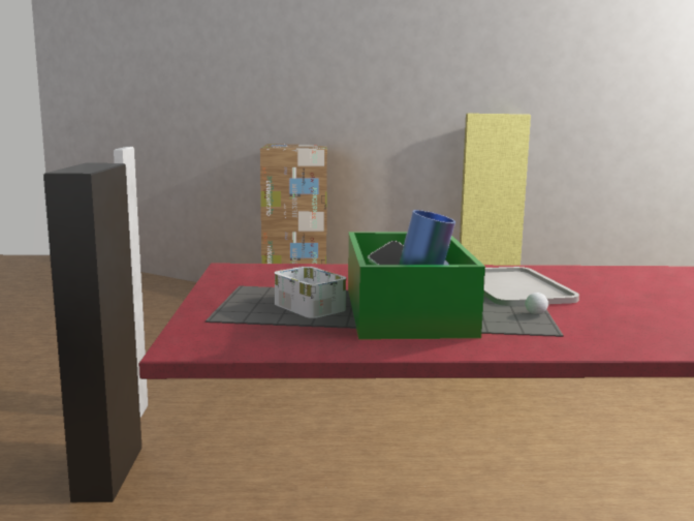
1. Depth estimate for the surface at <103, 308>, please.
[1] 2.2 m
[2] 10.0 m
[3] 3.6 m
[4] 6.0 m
1
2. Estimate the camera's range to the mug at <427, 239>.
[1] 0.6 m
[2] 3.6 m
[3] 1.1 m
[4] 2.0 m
3
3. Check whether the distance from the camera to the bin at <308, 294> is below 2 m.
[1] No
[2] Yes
2
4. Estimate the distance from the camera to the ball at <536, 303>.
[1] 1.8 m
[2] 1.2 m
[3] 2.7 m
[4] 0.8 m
2
